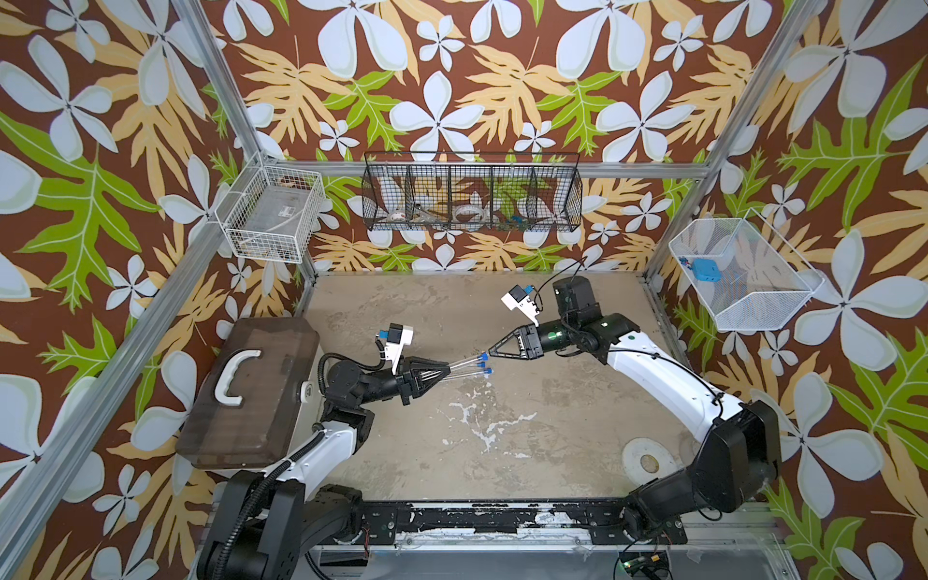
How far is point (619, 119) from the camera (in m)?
0.861
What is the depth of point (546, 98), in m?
0.824
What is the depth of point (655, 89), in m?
0.811
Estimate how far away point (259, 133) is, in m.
0.889
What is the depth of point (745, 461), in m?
0.431
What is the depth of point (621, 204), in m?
1.057
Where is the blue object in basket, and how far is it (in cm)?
(704, 269), 87.1 cm
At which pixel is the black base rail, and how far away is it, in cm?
(397, 522), 76.0 cm
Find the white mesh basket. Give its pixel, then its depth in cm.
(750, 278), 82.3 cm
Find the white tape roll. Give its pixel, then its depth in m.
(645, 460), 0.840 m
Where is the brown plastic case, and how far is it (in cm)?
(245, 410), 71.6 cm
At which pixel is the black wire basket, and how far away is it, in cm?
(408, 192), 98.7 cm
